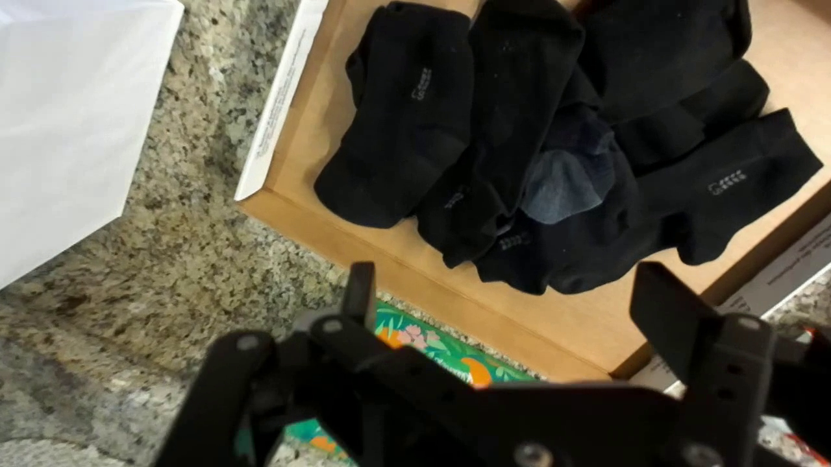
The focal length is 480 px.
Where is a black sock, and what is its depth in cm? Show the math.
Pixel: (408, 133)
Edge pixels: (360, 103), (468, 138)
Apparent span = sqrt((468 - 360)^2 + (138 - 103)^2) = 114 px
True span: about 8.4 cm
Distance = focal length * true span / apparent span = 480 * 8.4 / 114 = 35.4 cm
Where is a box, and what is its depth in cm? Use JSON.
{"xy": [569, 335], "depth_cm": 45.3}
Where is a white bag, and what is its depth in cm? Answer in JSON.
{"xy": [85, 47], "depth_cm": 28.8}
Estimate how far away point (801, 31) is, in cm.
30.7
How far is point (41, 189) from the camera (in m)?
0.323
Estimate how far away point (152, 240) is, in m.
0.491
